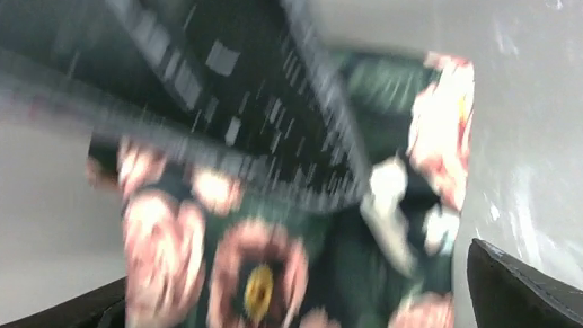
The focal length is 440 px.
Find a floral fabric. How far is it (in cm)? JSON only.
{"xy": [281, 324], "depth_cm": 8.0}
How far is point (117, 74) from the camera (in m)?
0.07
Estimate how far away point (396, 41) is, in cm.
16.8
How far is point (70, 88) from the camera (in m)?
0.06
